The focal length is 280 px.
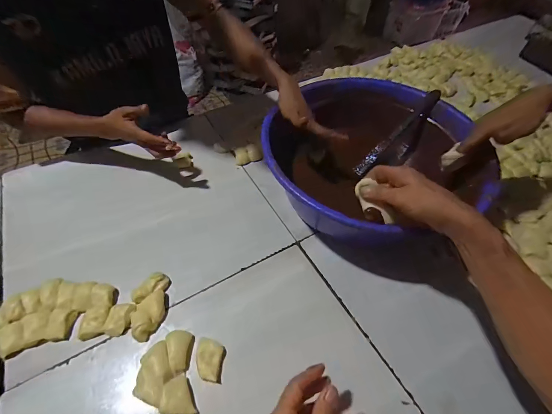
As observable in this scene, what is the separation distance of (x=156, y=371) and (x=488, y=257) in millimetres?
451

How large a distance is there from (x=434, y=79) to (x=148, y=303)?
3.242 ft

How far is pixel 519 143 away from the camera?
0.732 meters

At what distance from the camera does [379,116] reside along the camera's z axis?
692 mm

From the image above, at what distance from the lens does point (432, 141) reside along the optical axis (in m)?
0.639

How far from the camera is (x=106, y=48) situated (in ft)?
2.023

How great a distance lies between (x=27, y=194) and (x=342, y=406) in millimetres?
738

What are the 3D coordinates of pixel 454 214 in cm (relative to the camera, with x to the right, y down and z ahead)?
(20.6, 0.8, 32.9)

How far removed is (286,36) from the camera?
6.206 ft

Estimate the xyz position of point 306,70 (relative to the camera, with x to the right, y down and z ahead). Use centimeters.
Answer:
(23.9, -107.9, 225.6)

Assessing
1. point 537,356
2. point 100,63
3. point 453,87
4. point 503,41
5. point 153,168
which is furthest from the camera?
point 503,41

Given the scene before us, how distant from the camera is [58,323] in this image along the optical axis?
46.2cm

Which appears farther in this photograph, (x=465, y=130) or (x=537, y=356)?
(x=465, y=130)

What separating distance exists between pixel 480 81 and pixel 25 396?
1297 millimetres

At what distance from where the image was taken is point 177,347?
429 millimetres

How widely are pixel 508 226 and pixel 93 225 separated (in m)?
0.875

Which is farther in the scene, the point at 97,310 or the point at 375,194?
the point at 97,310

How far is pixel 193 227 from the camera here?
0.759 metres

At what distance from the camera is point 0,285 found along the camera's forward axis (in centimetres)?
50.2

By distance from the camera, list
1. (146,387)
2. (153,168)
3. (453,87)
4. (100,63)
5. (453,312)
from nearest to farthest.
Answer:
1. (146,387)
2. (453,312)
3. (100,63)
4. (153,168)
5. (453,87)

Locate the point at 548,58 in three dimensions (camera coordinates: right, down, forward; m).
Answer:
(0.942, -0.512, 0.986)

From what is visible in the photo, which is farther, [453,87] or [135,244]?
[453,87]

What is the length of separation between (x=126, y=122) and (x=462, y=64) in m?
1.042
